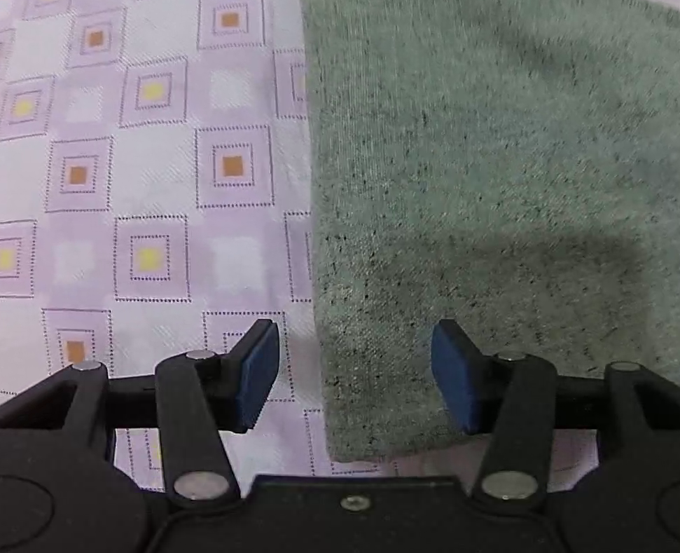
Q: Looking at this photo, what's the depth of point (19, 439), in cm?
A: 6.8 cm.
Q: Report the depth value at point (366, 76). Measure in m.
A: 0.192 m.
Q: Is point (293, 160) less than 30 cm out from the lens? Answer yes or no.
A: Yes.
